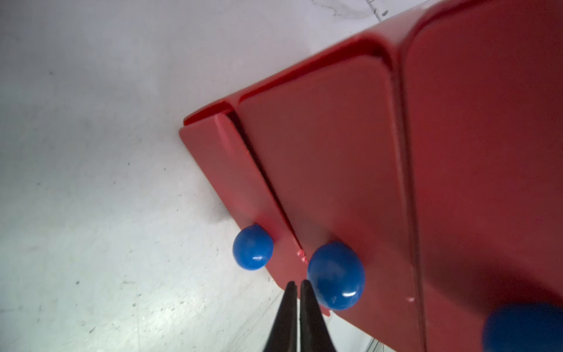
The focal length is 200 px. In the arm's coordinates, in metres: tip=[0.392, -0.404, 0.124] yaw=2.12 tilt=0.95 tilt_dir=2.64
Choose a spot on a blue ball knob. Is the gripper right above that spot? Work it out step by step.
Blue ball knob: pixel (335, 270)
Going straight down, the gripper lands at: (193, 238)
Error right in the picture: about 0.018 m
Error up in the picture: about 0.006 m (measured parallel to the ground, though from here the point appears below the landing spot)
Picture right, in the arm's axes = (cos(yaw), sin(yaw)) = (cos(2.12), sin(2.12)) = (-0.522, 0.853)
Picture up, in the arm's axes = (-sin(yaw), cos(yaw)) = (-0.853, -0.522)
Move = error right * picture right + error up * picture up = 0.018 * (-0.522, 0.853) + 0.006 * (-0.853, -0.522) = (-0.015, 0.012) m
Target = tip + move = (0.392, -0.404) + (-0.015, 0.012) = (0.377, -0.392) m
Distance to move = sqrt((-0.015)^2 + 0.012^2) = 0.019 m
Lined up (within 0.02 m)? 0.019 < 0.02, so yes
